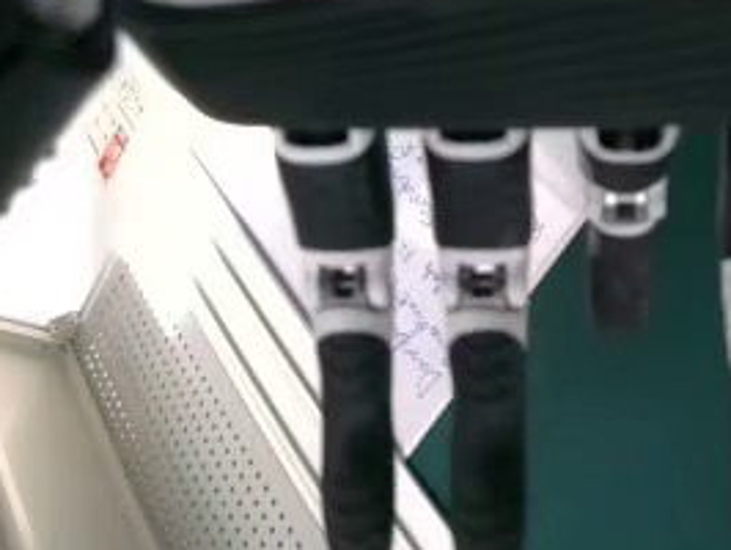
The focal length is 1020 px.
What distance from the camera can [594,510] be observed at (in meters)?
0.794

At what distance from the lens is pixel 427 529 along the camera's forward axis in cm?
89.8

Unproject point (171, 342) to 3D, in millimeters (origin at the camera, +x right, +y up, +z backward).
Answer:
(-237, -79, -1249)

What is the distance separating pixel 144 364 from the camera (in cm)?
127.9

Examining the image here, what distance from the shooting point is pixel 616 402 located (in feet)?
2.646

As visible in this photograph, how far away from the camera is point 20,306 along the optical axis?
1385mm

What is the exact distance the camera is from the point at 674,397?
0.771 metres

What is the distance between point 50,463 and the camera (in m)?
1.178

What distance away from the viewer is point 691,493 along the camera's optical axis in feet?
2.424

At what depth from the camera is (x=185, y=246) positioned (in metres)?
1.273
